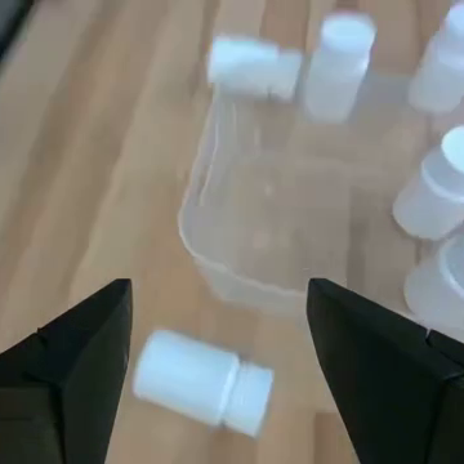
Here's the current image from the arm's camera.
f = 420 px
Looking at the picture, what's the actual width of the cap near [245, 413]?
18 millimetres
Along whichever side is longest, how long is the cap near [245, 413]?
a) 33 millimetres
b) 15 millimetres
a
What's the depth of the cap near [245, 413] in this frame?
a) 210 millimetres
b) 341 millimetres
a
